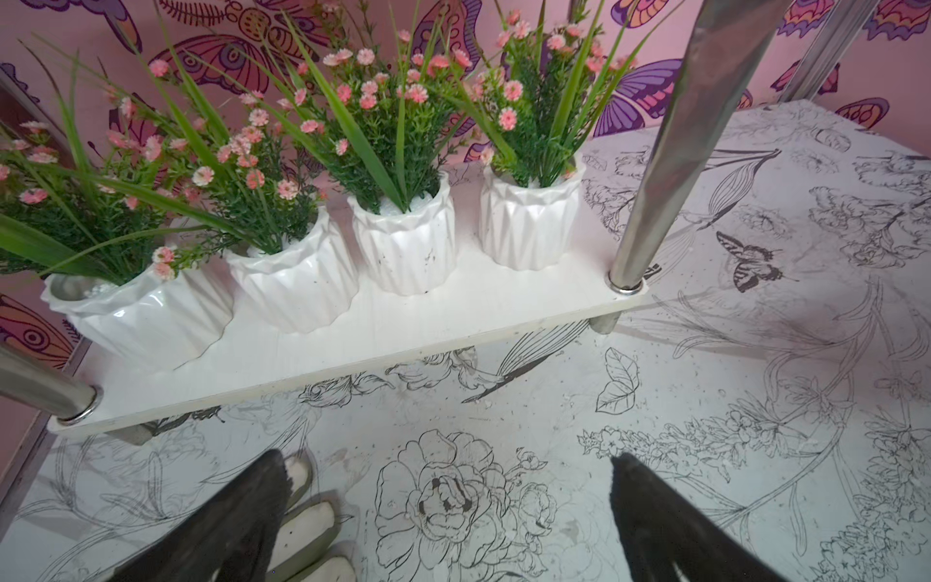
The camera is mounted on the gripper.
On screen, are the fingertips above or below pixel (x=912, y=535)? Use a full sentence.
The fingertips appear above pixel (x=912, y=535) in the picture.

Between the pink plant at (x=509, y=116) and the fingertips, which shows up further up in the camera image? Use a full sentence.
The pink plant at (x=509, y=116) is further up in the camera image.

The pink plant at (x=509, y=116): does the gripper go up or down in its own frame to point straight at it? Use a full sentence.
In gripper coordinates, the vertical direction toward the pink plant at (x=509, y=116) is up.

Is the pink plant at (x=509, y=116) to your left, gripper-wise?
no

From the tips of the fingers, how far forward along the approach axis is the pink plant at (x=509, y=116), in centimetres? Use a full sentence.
The approach depth from the fingertips to the pink plant at (x=509, y=116) is about 14.0 centimetres.

